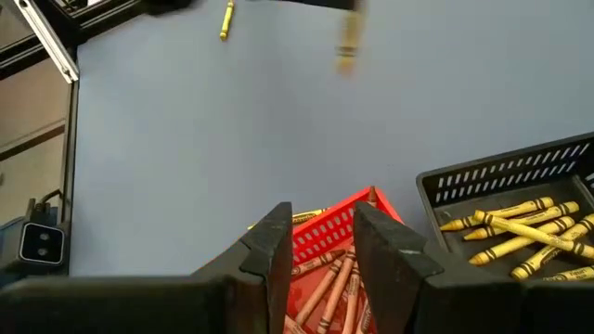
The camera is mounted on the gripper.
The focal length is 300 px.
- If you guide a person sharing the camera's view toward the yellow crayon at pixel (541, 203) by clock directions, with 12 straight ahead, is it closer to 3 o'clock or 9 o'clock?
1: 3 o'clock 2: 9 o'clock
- 1: 3 o'clock
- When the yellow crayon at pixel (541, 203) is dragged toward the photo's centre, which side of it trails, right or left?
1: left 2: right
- 2: right
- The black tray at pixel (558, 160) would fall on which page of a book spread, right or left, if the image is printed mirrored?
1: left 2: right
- 1: left
